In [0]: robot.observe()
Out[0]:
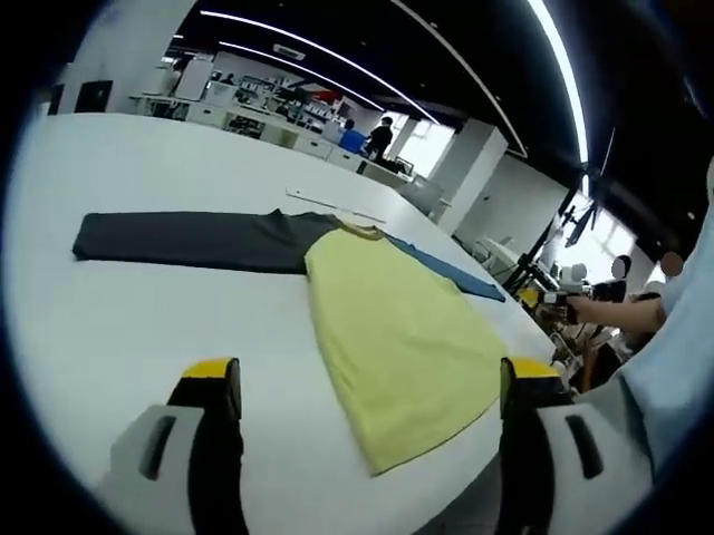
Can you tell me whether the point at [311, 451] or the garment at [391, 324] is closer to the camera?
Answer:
The point at [311, 451].
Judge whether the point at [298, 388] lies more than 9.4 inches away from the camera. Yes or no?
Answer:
No.
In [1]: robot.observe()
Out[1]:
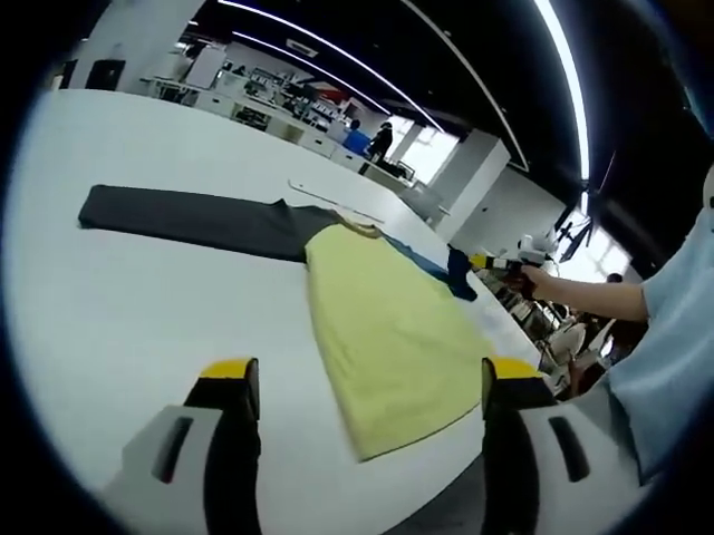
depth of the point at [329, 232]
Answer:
About 15.9 inches.
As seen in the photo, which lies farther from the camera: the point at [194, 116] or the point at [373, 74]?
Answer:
The point at [373, 74].
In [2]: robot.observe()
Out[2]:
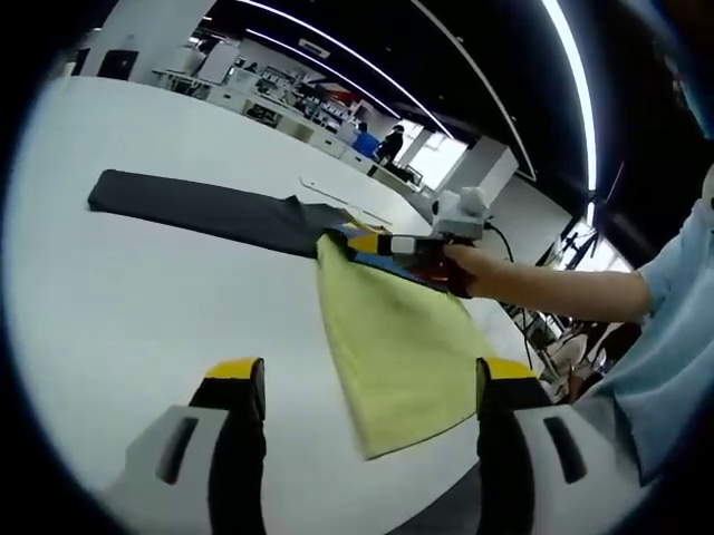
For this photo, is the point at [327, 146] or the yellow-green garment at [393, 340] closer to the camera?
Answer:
The yellow-green garment at [393, 340].
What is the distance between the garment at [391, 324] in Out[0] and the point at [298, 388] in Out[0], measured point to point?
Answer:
About 6.0 inches.
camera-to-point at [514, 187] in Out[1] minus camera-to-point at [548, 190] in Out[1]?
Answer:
About 22.2 inches.
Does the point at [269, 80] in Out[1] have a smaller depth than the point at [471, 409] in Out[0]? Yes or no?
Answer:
No.
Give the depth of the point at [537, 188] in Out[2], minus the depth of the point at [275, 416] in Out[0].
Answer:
151.7 inches.
